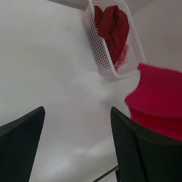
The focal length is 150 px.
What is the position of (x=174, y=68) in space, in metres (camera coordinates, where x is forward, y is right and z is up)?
(0.756, 0.413, 0.110)

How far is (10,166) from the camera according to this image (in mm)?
77

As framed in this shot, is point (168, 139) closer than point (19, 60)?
Yes

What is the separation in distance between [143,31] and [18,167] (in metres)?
0.92

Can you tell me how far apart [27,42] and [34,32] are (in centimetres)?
5.0

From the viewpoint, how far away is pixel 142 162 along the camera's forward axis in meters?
0.07

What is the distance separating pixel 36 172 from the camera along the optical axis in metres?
0.42

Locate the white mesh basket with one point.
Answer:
(92, 41)

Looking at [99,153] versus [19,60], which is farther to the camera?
[99,153]

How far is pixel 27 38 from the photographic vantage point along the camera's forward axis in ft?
1.58

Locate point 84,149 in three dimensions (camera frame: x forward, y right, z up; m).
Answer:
(0.541, -0.025, -0.214)

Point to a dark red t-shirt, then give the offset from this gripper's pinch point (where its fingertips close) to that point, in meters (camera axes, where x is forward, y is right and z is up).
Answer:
(113, 24), offset (0.414, 0.097, 0.266)

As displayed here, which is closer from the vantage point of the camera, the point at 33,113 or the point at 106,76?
the point at 33,113

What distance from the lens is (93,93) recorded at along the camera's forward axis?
624mm

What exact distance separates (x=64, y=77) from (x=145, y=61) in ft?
1.34

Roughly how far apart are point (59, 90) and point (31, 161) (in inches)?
16.67

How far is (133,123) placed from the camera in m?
0.10

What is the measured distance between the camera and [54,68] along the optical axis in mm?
526

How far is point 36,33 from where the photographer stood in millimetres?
506
